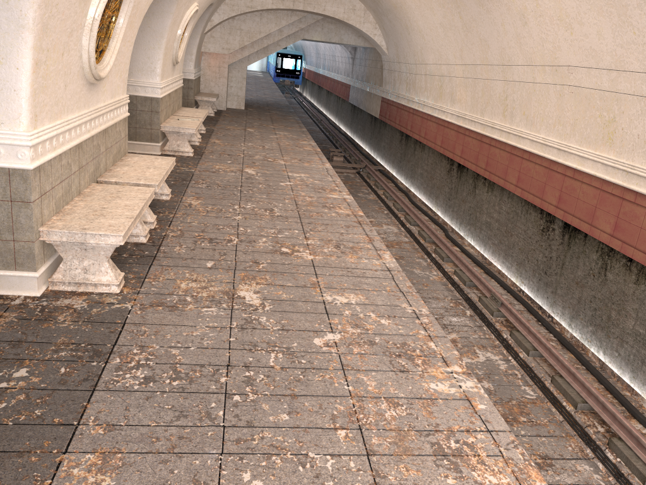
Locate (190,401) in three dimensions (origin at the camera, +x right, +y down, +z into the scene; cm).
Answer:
(-76, 91, 320)

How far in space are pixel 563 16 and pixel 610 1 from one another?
3.32ft

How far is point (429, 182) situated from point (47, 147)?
9617 mm

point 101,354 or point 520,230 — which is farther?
point 520,230

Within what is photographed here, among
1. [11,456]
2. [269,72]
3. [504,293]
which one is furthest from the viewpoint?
[269,72]

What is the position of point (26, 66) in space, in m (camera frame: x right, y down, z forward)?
(-1.97, -1.17, 3.72)

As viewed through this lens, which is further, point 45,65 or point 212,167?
point 212,167

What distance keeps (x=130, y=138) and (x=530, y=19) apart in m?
6.62

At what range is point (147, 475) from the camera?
2629 mm

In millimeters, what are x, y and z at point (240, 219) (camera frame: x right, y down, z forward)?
(-992, -275, 6691)

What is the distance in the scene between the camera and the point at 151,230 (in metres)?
5.94

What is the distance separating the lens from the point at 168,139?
10.9 m

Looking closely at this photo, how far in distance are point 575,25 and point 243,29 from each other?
11.7 meters

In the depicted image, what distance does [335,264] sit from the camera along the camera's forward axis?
5.60 m

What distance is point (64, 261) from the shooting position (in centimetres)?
436

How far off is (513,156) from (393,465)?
6780 millimetres

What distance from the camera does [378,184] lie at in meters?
14.1

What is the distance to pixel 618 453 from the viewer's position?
4.81 metres

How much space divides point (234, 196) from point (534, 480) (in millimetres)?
5652

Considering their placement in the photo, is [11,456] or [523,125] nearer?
[11,456]

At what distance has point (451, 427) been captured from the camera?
128 inches

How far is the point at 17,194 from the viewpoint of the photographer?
13.1 ft

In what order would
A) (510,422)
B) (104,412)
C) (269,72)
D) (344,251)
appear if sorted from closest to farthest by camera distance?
(104,412), (510,422), (344,251), (269,72)
